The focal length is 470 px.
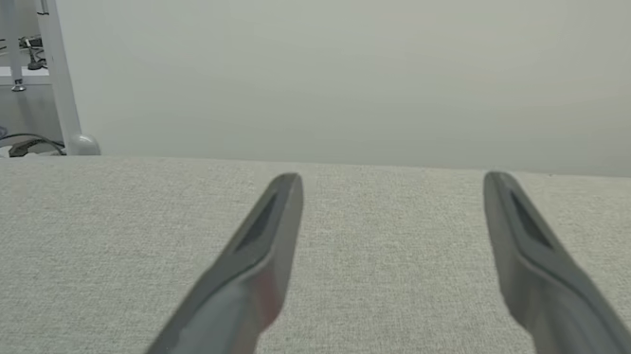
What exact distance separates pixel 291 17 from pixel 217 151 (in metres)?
0.247

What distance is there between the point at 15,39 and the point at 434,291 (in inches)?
61.31

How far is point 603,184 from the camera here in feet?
1.529

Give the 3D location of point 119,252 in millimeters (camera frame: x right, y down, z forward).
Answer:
(-133, 51, 339)

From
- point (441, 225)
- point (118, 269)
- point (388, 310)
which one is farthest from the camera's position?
point (441, 225)

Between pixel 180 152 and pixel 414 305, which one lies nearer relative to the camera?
pixel 414 305

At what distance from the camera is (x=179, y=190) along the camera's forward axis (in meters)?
0.415

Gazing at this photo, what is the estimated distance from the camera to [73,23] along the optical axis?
2.186 ft

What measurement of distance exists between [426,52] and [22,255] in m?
0.510

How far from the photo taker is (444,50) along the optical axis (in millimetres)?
623

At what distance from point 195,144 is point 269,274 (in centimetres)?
69.0

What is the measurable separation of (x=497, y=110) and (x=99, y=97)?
595 millimetres

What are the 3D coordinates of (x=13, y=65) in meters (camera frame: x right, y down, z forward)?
(-0.906, -0.339, 1.483)

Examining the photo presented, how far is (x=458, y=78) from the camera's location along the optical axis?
25.26 inches

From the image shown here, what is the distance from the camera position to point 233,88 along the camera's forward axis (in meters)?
0.689

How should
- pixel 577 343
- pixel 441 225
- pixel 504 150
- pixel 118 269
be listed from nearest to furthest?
pixel 577 343 < pixel 118 269 < pixel 441 225 < pixel 504 150

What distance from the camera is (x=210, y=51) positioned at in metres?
0.664

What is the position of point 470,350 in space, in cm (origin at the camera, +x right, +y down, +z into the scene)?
(9.0, 10.2, 26.5)

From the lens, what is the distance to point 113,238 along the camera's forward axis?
0.353 metres

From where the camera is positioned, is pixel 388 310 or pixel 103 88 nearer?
pixel 388 310

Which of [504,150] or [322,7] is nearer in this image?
[322,7]

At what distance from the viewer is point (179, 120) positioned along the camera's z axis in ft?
2.390

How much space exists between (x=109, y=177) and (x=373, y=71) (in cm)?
37.4
